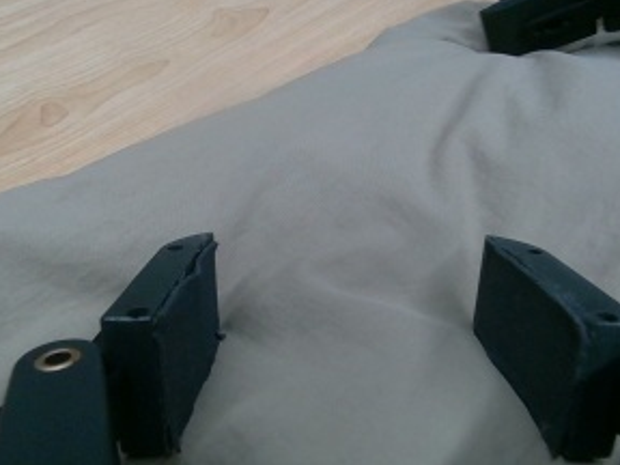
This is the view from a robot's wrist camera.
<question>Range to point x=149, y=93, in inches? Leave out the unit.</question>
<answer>8.2</answer>
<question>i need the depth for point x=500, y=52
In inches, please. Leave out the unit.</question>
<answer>7.9</answer>
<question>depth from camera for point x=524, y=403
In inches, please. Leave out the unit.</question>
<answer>3.5</answer>
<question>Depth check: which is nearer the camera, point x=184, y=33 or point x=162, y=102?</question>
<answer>point x=162, y=102</answer>
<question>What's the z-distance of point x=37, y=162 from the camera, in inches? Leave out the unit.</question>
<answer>7.1</answer>
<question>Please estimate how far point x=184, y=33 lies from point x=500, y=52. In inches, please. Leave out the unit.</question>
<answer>6.0</answer>
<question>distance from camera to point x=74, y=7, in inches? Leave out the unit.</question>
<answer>9.7</answer>
